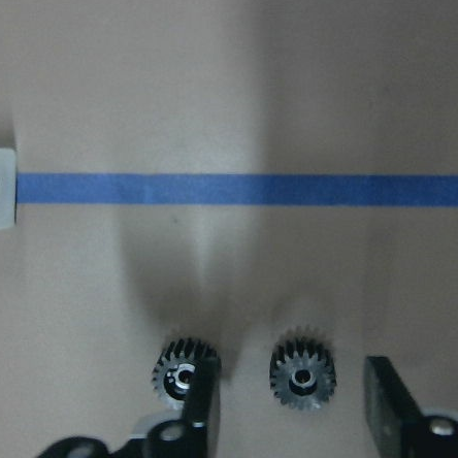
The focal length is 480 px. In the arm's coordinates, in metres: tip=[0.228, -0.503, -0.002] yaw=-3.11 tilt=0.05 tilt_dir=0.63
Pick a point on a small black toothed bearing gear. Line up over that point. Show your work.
Small black toothed bearing gear: at (303, 375)
Where the gripper would land: (291, 383)
Gap right in the picture ≈ 0.004 m
Gap up in the picture ≈ 0.003 m
Picture right, in the arm's axes = (cos(yaw), sin(yaw)) = (cos(-3.11), sin(-3.11)) = (-1.000, -0.032)
Picture up, in the arm's axes = (-sin(yaw), cos(yaw)) = (0.032, -1.000)
Move = gap right * picture right + gap up * picture up = 0.004 * (-1.000, -0.032) + 0.003 * (0.032, -1.000) = (-0.004, -0.003) m
Target = tip + move = (0.228, -0.503) + (-0.004, -0.003) = (0.224, -0.506) m
Length of the move = sqrt((-0.004)^2 + (-0.003)^2) = 0.005 m
Lined up before the move (within 0.02 m)? 0.005 < 0.02, so yes
